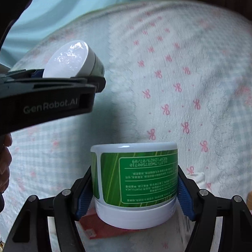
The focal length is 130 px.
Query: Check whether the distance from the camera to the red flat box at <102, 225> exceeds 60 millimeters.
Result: Yes.
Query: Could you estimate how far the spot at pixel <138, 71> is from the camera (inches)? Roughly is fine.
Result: 8 inches.
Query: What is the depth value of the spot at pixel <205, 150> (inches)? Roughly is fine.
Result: 6 inches.
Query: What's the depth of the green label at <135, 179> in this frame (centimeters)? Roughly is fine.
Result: 7 centimeters.
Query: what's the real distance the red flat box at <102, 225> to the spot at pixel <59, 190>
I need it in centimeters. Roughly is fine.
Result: 11 centimeters.
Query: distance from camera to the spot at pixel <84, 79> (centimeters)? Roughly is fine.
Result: 10 centimeters.
